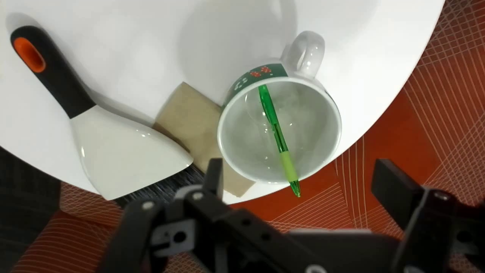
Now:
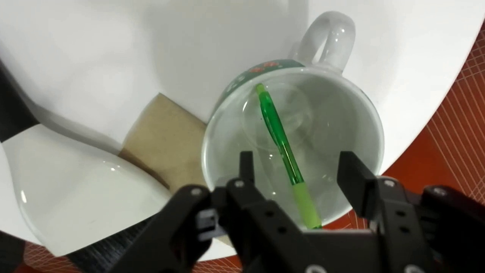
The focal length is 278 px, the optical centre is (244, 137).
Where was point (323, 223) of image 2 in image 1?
[299, 179]
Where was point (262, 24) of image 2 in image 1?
[261, 31]
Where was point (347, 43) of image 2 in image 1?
[319, 57]
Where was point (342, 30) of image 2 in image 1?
[316, 47]
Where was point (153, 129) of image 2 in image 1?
[178, 109]
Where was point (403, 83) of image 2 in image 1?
[371, 75]
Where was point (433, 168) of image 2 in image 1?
[413, 136]
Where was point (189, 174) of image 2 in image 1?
[205, 142]
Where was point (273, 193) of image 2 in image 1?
[266, 158]
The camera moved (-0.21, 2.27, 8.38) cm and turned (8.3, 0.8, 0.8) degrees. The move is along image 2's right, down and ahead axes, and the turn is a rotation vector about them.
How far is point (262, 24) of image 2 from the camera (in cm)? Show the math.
In image 1: (261, 31)
Lens distortion: small
With the camera's turn undone = (261, 31) rotated by (-8.3, -0.8, -0.8) degrees = (255, 75)
Parallax in y = 75 - 24 = 51 px
Pixels from centre = 75 - 137 = -62 px
Depth = (focal length × move down - pixels from centre × move ahead) / parallax = (278 × 2.27 - (-62) × 8.38) / 51 = (631.06 - (-519.56)) / 51 = 1150.62 / 51 = 22.6 cm
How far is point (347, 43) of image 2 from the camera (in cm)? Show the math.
In image 1: (319, 57)
Lens distortion: small
With the camera's turn undone = (319, 57) rotated by (-8.3, -0.8, -0.8) degrees = (312, 98)
Parallax in y = 98 - 43 = 55 px
Pixels from centre = 98 - 137 = -39 px
Depth = (focal length × move down - pixels from centre × move ahead) / parallax = (278 × 2.27 - (-39) × 8.38) / 55 = (631.06 - (-326.82)) / 55 = 957.88 / 55 = 17.4 cm
